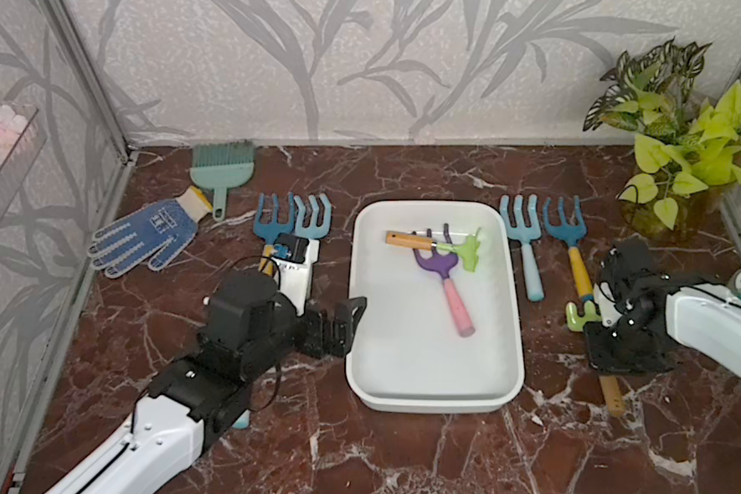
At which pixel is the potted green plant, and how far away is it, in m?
(689, 147), 0.908 m
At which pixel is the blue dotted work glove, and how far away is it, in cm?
(156, 228), 109.7 cm
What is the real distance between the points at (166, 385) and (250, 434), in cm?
32.2
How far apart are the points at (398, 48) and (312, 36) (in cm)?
15.4
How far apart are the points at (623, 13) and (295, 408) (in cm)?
83.8
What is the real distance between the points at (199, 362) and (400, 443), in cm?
35.5
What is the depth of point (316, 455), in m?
0.853
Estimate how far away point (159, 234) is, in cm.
108.8
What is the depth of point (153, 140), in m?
1.250
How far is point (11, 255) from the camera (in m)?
0.931
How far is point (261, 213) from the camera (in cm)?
112.0
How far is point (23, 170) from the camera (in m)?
0.751
